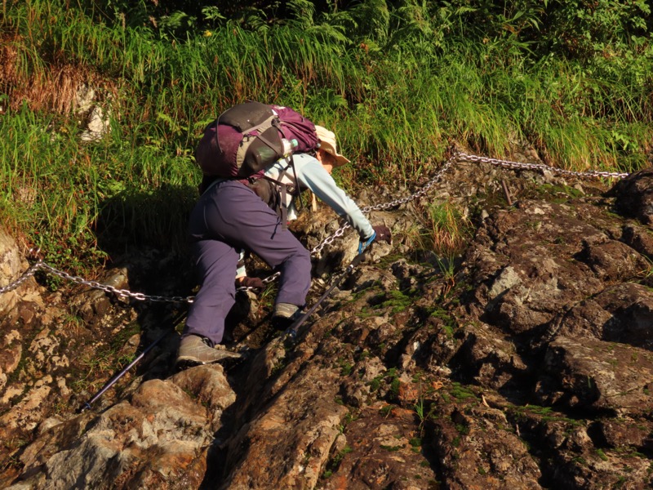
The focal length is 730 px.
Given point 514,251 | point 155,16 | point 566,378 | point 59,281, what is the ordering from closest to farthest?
point 566,378 < point 514,251 < point 59,281 < point 155,16

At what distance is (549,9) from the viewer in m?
9.32

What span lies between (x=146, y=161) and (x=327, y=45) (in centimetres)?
252

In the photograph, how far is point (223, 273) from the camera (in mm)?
5500

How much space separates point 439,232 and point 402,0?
3.50 meters

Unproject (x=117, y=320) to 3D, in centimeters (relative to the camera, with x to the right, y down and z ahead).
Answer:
(-182, 66, 636)

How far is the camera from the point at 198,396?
4.83 metres

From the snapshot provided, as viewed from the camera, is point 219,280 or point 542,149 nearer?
point 219,280

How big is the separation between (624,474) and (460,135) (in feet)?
17.2

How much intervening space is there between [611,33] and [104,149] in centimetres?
636

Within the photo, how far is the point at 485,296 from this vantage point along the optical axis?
4.79 m

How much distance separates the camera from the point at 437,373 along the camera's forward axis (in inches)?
173

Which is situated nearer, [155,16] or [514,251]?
[514,251]

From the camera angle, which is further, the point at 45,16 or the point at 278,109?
the point at 45,16

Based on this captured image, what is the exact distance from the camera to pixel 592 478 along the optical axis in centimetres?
326

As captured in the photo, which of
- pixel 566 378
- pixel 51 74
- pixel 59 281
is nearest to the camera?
pixel 566 378

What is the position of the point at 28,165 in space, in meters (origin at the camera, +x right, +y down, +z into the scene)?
(-2.77, -0.74, 6.80)

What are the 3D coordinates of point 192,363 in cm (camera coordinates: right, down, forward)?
(-96, 85, 521)

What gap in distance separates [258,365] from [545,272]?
205 centimetres

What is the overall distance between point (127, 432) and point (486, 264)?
263cm

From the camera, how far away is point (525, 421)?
3750 mm

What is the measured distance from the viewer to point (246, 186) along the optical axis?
5594 mm

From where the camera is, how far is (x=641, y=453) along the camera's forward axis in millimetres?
3389
